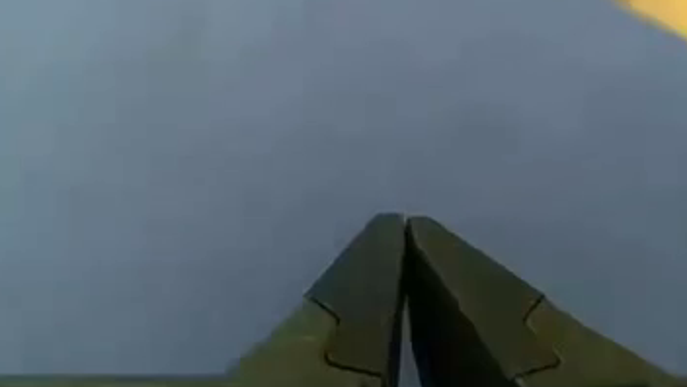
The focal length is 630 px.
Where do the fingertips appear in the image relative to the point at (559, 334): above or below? above
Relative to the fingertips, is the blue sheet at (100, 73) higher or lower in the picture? higher
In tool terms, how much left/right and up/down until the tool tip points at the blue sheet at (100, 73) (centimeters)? 5.5 centimeters left, 2.7 centimeters up
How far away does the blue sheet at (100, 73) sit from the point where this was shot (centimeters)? 11.7 centimeters
